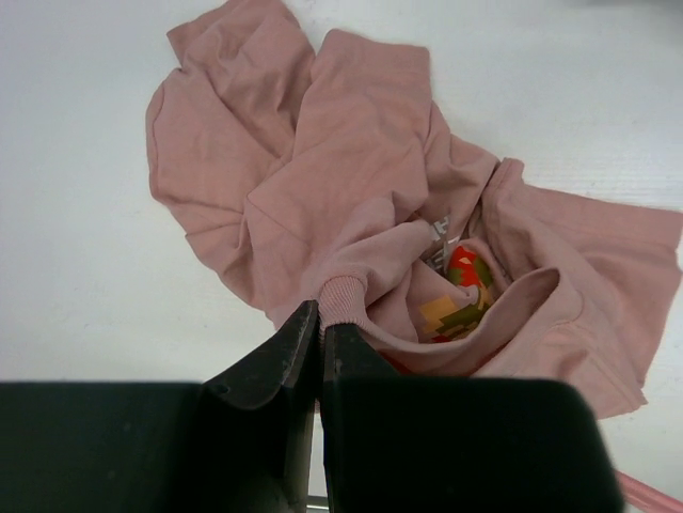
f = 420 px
distance camera the spot at (21, 157)
Tell me briefly. Answer: About 36.6 centimeters from the camera.
What's the extra depth of the spot at (350, 89) beyond the spot at (343, 347)? Answer in a sentence. Answer: The gap is 20.5 centimeters.
Please determine whether the spot at (660, 394) is closer to the camera than the spot at (358, 327). (Y/N) Answer: N
Range to the spot at (416, 91)? Answer in a sentence. Answer: The depth is 30.7 centimeters.
How much distance lies between the spot at (586, 93) and the spot at (660, 394), point to point? Answer in a sentence. Answer: It comes to 23.8 centimeters.
How far away from the viewer does the spot at (586, 93) sit? Answer in a sentence. Answer: That's 31.3 centimeters.
